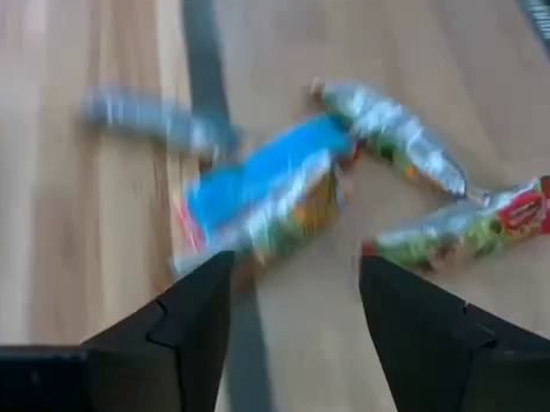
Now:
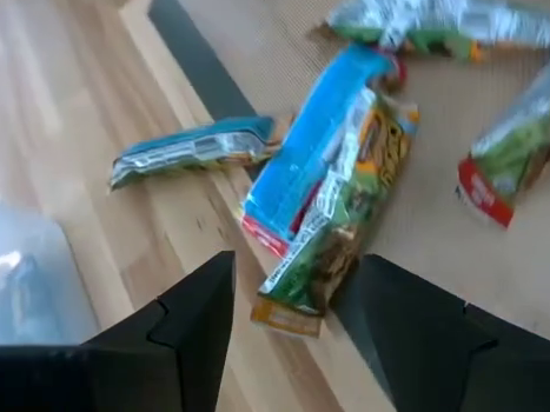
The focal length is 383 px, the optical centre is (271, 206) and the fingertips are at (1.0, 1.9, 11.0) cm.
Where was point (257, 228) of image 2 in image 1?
[186, 213]
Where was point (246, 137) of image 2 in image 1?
[216, 138]
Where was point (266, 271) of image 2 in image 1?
[175, 250]
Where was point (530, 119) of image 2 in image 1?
[421, 236]
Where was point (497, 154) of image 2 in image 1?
[391, 249]
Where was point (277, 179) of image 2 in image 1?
[223, 185]
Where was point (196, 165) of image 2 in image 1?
[160, 137]
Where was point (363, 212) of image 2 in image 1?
[281, 247]
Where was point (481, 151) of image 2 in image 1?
[382, 241]
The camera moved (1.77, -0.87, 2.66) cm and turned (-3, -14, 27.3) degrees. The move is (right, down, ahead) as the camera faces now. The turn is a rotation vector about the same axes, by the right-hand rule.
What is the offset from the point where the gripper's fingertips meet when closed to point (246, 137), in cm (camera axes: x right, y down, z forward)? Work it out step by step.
Match in image 1: (216, 138)
Lens distortion: small
With the camera's turn undone = (216, 138) rotated by (3, 14, -27.3) degrees = (277, 130)
Parallax in x = 277 - 246 = 31 px
Pixels from centre = 277 - 271 = 6 px
Depth = (focal length × move right - pixels from centre × move ahead) / parallax = (383 × 1.77 - 6 × 2.66) / 31 = (677.91 - 15.96) / 31 = 661.95 / 31 = 21.4 cm
Right of the camera = (x - centre x) × depth / focal length = (246 - 271) × 21.4 / 383 = -1.4 cm
Down from the camera = (y - centre y) × depth / focal length = (137 - 206) × 21.4 / 383 = -3.9 cm
Offset = (right, down, depth) - fingertips = (-1.4, -3.9, 21.4) - (1.0, 1.9, 11.0) = (-2.4, -5.8, 10.4) cm
Would the fingertips close on that exact spot? no
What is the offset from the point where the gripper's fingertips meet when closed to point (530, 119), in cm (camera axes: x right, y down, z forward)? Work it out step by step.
Match in image 1: (421, 236)
Lens distortion: small
With the camera's turn undone = (421, 236) rotated by (3, 14, -27.3) degrees = (531, 113)
Parallax in y = 113 - 119 = -6 px, too small to triangulate
Depth ≈ 15.7 cm
Right of the camera ≈ 10.8 cm
Down from the camera ≈ -3.6 cm
Offset = (right, down, depth) - fingertips = (10.8, -3.6, 15.7) - (1.0, 1.9, 11.0) = (9.8, -5.5, 4.7) cm
Would the fingertips close on that exact spot? no
